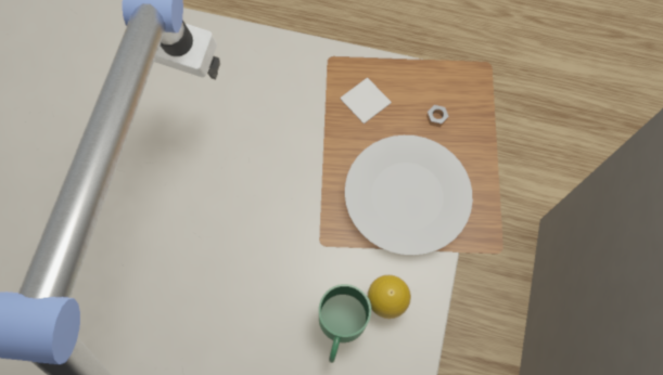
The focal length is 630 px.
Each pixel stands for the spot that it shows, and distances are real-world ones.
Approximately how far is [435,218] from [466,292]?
2.359 feet

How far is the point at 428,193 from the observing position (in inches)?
42.42

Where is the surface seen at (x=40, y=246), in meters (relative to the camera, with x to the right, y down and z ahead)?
(-0.252, 0.051, 0.543)

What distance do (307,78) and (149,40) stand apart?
1.581 feet

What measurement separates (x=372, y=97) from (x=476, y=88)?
192mm

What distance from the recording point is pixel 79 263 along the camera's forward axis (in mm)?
552

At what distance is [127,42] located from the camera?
0.69m

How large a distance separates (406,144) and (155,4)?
0.52 meters

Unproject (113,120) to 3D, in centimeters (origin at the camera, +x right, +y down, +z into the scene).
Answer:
(-21.8, -6.7, 62.8)

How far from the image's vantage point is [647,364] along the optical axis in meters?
0.99

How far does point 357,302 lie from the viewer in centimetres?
101.2

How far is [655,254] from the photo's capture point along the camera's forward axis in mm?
1051

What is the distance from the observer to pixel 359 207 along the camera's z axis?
41.62 inches

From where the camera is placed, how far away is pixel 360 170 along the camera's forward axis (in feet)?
3.54

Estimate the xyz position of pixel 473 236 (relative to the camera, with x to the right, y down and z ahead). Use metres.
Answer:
(0.237, 0.082, 1.057)

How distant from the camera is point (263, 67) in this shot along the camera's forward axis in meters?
1.16
